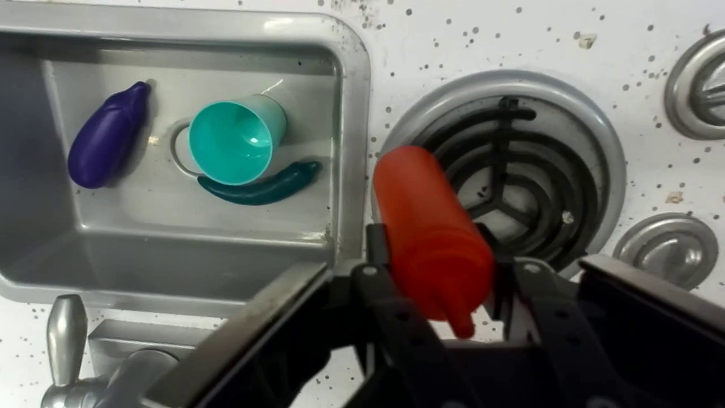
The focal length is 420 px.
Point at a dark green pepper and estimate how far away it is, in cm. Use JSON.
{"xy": [269, 191], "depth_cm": 30.0}
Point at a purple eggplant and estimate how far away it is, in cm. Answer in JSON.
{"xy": [107, 139], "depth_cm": 29.4}
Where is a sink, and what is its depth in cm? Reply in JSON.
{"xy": [354, 114], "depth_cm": 21.9}
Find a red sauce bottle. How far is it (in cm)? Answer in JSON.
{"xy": [418, 210], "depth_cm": 15.0}
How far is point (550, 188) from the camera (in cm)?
21.3
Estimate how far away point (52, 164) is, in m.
0.314
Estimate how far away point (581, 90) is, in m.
0.206
